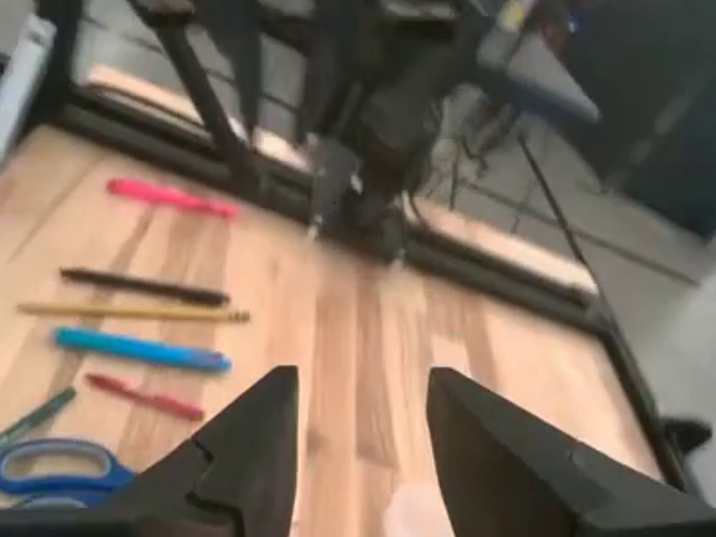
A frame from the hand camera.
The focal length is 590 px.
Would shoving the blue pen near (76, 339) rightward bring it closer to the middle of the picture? yes
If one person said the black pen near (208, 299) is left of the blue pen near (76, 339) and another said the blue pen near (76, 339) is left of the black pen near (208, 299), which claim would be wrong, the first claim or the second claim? the first claim
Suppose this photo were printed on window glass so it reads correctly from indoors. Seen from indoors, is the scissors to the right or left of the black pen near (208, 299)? left
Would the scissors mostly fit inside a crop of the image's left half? yes
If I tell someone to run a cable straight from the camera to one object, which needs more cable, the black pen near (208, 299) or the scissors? the black pen
